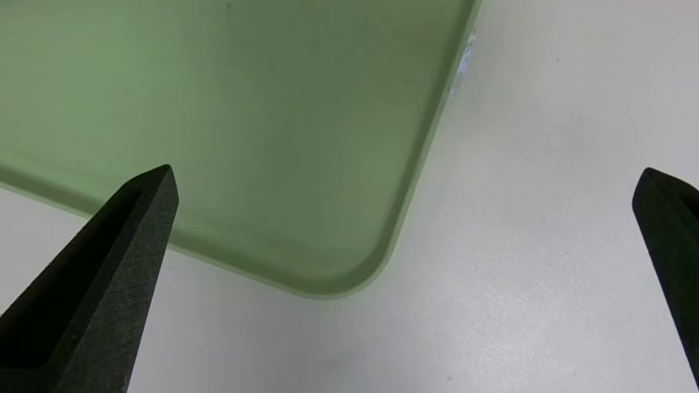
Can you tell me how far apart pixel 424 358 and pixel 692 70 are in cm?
18.0

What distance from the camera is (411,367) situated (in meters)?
0.290

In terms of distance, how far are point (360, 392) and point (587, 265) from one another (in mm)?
125

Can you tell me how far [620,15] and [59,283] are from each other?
26.2 centimetres

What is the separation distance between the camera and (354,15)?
0.280 metres

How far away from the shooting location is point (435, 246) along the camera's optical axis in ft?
0.934

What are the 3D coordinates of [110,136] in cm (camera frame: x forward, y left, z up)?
(29.5, 11.7, 2.9)

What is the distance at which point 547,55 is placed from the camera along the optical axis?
27.4 cm

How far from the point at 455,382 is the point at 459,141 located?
116 millimetres

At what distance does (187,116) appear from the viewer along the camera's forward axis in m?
0.290

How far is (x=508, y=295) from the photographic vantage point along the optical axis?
0.283 metres

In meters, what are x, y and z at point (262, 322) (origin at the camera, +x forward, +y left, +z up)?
(0.296, 0.043, -0.062)

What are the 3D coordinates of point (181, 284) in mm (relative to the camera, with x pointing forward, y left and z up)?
(298, 83, -44)

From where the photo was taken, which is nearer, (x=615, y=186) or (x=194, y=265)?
(x=615, y=186)

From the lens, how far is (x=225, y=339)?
298mm

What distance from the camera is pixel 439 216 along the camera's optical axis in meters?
0.284

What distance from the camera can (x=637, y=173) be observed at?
274mm

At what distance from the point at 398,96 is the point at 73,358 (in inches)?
8.82

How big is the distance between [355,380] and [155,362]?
10.3 cm

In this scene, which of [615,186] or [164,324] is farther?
[164,324]
